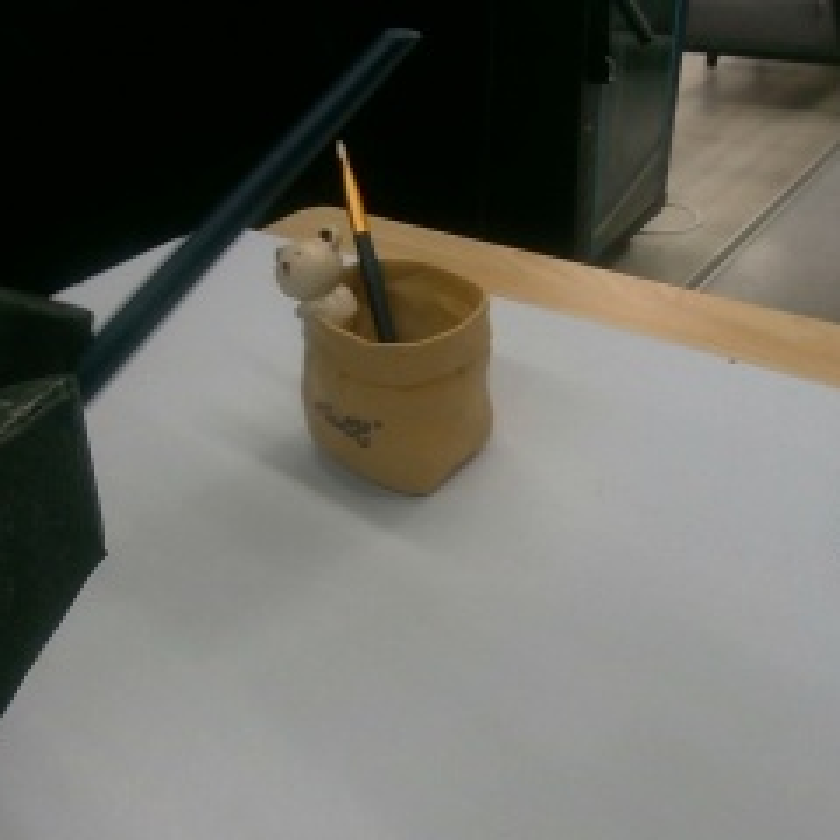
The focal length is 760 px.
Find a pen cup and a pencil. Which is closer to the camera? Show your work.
Pen cup: pixel (397, 397), depth ≈ 29.4 cm
Pencil: pixel (372, 267), depth ≈ 32.6 cm
Comparison: 29.4 < 32.6
Answer: pen cup
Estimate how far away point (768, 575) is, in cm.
27.9
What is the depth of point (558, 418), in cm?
36.2
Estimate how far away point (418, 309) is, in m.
0.34
